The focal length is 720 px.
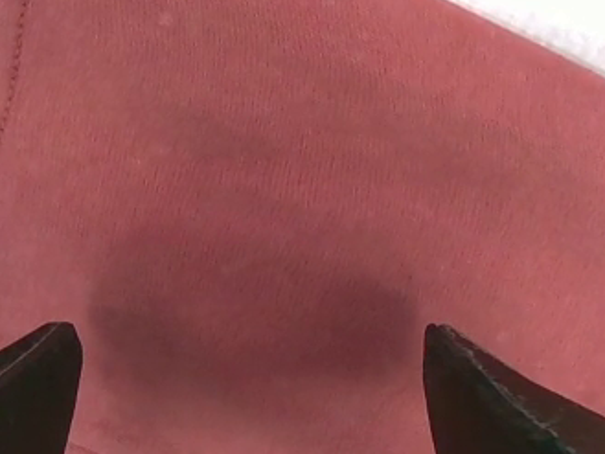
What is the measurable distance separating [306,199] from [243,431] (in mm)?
61

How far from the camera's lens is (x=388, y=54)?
14.9cm

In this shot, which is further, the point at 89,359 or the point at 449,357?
the point at 89,359

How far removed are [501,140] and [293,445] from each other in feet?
0.289

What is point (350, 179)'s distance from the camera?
0.157 metres

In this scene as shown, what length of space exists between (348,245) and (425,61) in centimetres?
4.3

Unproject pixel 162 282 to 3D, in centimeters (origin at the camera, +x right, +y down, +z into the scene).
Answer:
(-3.2, 1.3, 16.4)

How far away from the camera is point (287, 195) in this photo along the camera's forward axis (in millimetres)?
158

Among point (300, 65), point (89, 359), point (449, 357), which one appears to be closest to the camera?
point (449, 357)

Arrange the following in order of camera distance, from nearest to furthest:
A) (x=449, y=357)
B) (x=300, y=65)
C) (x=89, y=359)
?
1. (x=449, y=357)
2. (x=300, y=65)
3. (x=89, y=359)

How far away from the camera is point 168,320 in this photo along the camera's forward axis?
167 mm

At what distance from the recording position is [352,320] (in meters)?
0.167

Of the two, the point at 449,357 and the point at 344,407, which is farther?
the point at 344,407

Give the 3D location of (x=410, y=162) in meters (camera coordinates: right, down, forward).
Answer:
(0.023, -0.014, 0.156)

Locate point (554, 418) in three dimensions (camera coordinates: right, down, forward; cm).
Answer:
(3.3, 2.5, 9.5)

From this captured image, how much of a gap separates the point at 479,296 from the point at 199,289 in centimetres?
6.4

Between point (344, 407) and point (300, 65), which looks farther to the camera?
point (344, 407)

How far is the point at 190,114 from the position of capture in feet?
0.502

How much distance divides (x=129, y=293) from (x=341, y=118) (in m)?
0.063

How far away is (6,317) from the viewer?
169 mm

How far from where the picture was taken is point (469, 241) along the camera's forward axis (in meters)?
0.162

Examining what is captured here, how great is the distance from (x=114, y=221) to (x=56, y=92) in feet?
0.101

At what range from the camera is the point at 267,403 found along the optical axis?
0.569 feet
